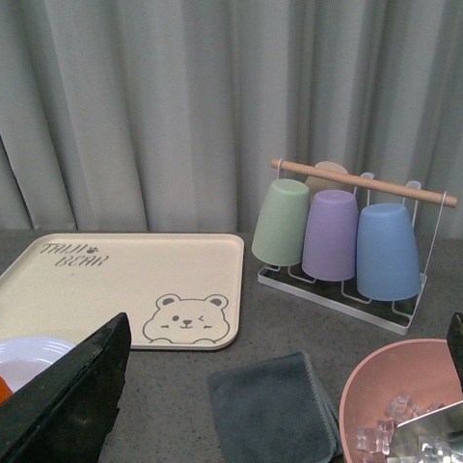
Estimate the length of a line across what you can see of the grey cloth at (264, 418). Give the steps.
True size ~ 12.2 cm
Edge pixels: (217, 431), (331, 402)
Size in the image = sqrt((331 - 217)**2 + (431 - 402)**2) = 118 px
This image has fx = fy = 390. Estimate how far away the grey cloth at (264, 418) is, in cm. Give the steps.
Depth = focal length * true size / size in the image = 390 * 12.2 / 118 = 40.3 cm
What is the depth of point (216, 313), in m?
0.545
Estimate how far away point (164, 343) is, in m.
0.494
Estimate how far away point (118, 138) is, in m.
0.649
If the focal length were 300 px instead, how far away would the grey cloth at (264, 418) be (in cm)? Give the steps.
Depth = focal length * true size / size in the image = 300 * 12.2 / 118 = 31.0 cm
